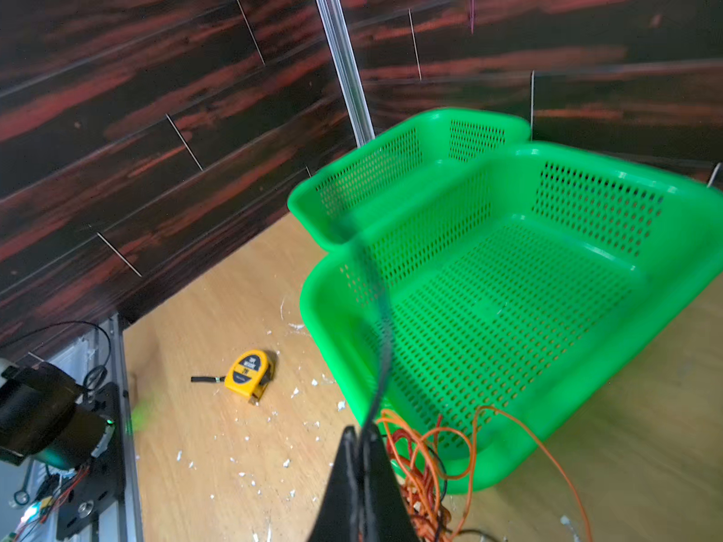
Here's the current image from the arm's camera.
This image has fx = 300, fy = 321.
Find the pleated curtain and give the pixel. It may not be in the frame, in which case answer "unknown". unknown
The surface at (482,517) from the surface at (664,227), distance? About 0.318 metres
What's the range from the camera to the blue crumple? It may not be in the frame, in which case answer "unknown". unknown
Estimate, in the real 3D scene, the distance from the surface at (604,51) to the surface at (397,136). About 0.331 metres
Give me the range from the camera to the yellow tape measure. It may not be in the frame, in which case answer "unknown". About 0.404 metres
